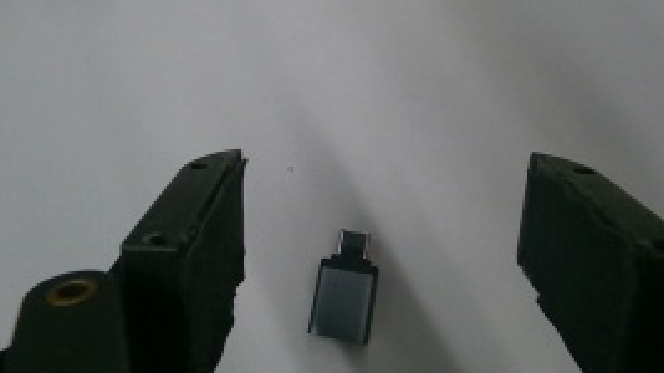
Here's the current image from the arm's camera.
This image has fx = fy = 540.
Q1. Quick check: width of the small grey USB adapter at [344, 287]? [centimeters]
A1. 1.4 cm

Q2. How long is the small grey USB adapter at [344, 287] please? [centimeters]
A2. 2.6 cm

